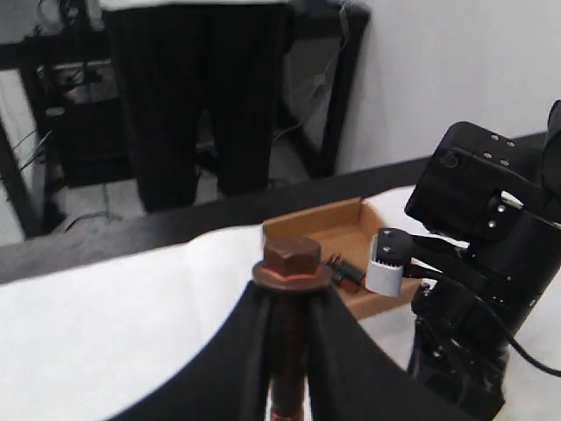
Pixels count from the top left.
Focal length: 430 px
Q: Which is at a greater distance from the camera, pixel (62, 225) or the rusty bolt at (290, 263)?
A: Pixel (62, 225).
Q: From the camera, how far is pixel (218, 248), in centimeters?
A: 58.0 centimeters.
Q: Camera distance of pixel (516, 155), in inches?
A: 11.9 inches.
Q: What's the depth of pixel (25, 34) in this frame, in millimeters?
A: 1140 millimeters.
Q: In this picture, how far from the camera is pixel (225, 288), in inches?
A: 20.9 inches.
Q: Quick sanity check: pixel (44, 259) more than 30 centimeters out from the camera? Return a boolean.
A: True
